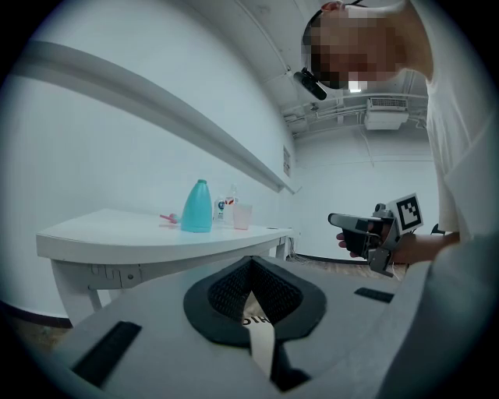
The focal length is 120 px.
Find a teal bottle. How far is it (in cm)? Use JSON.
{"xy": [196, 208], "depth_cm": 28.0}
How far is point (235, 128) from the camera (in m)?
1.004
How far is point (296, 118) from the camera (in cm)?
226.0
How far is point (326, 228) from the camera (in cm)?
222.1
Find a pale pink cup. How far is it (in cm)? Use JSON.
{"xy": [242, 217], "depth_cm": 44.4}
